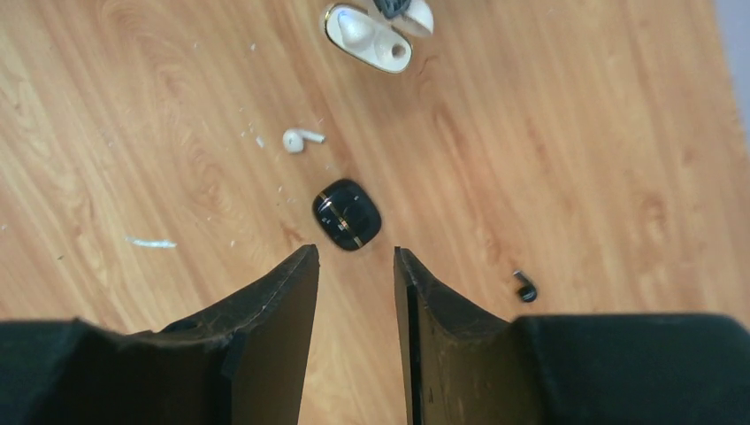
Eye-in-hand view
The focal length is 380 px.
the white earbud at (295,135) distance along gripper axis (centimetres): 14.9
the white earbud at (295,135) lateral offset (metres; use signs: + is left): 0.052
